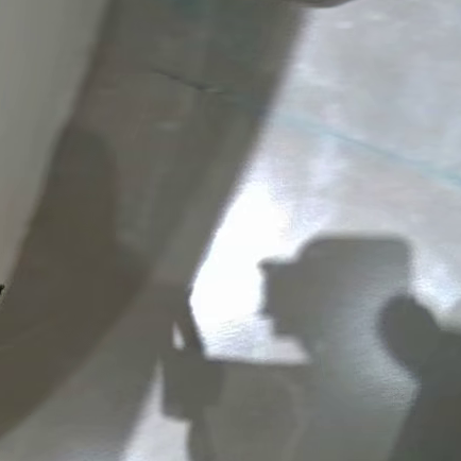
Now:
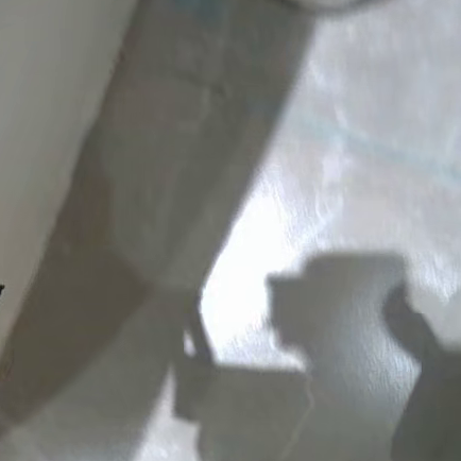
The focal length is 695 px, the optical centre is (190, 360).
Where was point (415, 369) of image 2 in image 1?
[415, 382]
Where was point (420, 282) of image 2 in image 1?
[419, 289]
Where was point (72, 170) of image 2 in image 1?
[47, 171]
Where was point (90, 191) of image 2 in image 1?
[66, 194]
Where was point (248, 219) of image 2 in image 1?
[234, 224]
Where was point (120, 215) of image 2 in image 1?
[98, 219]
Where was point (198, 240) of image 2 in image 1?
[180, 246]
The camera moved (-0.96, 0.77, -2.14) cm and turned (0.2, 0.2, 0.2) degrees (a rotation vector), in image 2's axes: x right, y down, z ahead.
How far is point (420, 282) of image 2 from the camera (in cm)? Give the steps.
In image 1: (419, 289)
Lens distortion: small
Without the rotation = (419, 289) rotated by (-0.2, -0.2, -0.2) degrees = (416, 291)
Shift in y = 291 - 282 = 9 px, too small to triangulate
Depth ~ 34.2 cm
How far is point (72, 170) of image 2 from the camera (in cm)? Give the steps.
In image 1: (47, 171)
Lens distortion: small
Without the rotation = (47, 171) rotated by (-0.2, -0.2, -0.2) degrees = (44, 174)
Shift in x = 44 - 72 = -28 px
Pixels from centre = 44 - 190 = -146 px
Depth = (focal length * move right - pixels from centre * move ahead) / shift = (695 * (-0.96) - (-146) * (-2.14)) / (-28) = (-667.2 - 312.44) / (-28) = -979.64 / (-28) = 35.0 cm
